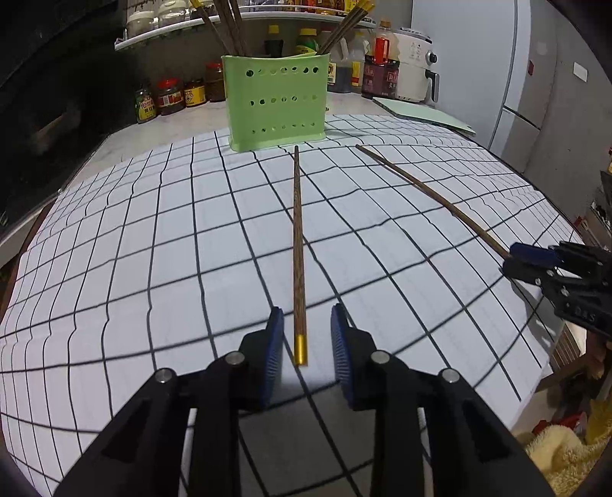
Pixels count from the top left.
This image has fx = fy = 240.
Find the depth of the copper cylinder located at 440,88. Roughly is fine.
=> I don't see the copper cylinder anywhere in the frame.
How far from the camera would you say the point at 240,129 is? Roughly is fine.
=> 10 in.
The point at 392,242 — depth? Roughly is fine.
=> 7 in.
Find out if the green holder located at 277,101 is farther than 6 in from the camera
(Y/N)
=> Y.
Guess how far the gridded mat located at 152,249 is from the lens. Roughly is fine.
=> 6 in.
